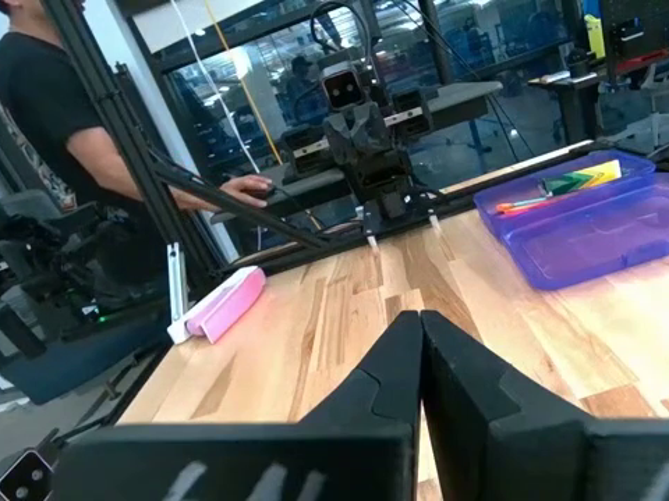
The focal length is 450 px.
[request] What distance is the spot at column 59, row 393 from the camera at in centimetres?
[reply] 157.2 cm.
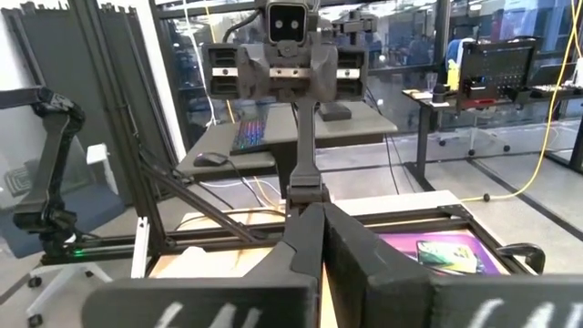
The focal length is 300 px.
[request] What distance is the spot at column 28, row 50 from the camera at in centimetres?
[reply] 232.4 cm.
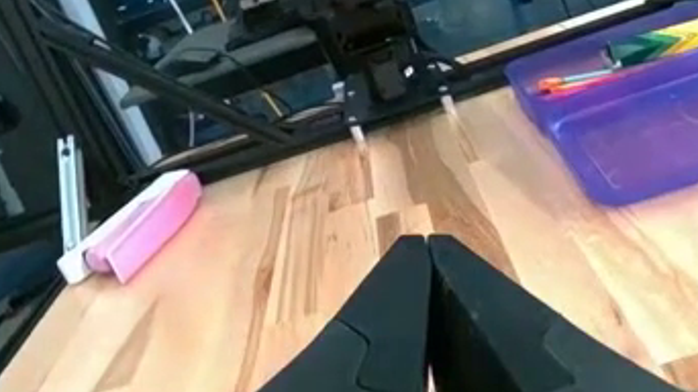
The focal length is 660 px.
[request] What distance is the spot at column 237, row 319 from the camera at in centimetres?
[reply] 48.7 cm.
